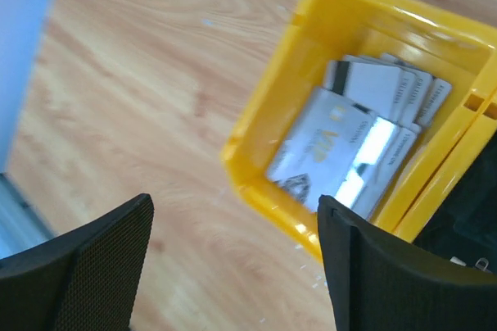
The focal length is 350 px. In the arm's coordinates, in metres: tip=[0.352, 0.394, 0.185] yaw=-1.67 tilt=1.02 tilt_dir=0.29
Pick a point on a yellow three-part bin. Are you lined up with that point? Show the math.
Yellow three-part bin: pixel (354, 18)
Going straight down, the gripper lands at: (336, 189)
Offset right in the image: about 0.021 m
Offset up in the image: about 0.118 m
Image right, in the arm's axes = (cos(yaw), sin(yaw)) = (cos(-1.67), sin(-1.67)) = (-0.099, -0.995)
Image up, in the arm's axes = (-sin(yaw), cos(yaw)) = (0.995, -0.099)
Move = offset right * image right + offset up * image up = 0.021 * (-0.099, -0.995) + 0.118 * (0.995, -0.099) = (0.115, -0.033) m
Goal = tip + move = (0.352, 0.394) + (0.115, -0.033) = (0.467, 0.361) m
Distance to move = sqrt(0.115^2 + (-0.033)^2) = 0.120 m
Lined up (within 0.02 m)? 0.120 >= 0.02, so no
